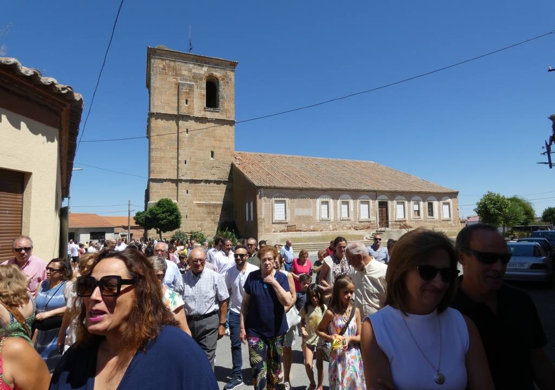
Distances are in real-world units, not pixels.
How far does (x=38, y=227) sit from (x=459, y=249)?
6227 mm

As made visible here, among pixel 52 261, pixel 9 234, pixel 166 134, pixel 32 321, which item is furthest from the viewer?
pixel 166 134

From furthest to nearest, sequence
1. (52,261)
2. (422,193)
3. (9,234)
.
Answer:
(422,193)
(9,234)
(52,261)

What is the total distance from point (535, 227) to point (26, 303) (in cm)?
5522

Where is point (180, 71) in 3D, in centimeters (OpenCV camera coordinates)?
(-799, -1019, 2891)

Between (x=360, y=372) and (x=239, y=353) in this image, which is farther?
(x=239, y=353)

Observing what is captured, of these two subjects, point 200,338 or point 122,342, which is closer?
point 122,342

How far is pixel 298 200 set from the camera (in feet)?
92.7

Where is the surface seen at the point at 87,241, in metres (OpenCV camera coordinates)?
(-24.99, 6.10, 46.03)

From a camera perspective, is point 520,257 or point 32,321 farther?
point 520,257

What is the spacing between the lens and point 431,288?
1821 millimetres

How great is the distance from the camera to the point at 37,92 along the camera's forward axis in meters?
5.53

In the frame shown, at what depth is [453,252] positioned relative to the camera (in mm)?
1967

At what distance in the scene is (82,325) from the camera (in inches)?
69.9

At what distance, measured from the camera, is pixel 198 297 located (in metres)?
4.67

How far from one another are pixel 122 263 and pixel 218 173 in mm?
28638

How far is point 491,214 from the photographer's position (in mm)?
40625

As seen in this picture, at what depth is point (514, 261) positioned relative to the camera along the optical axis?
36.4 ft

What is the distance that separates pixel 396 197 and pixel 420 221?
3661 millimetres

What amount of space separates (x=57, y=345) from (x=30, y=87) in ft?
12.6

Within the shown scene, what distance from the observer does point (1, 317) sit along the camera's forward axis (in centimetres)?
253

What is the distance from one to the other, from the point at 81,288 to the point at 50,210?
5331 millimetres

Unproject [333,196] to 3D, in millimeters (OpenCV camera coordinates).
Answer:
(4787, 116, 29859)
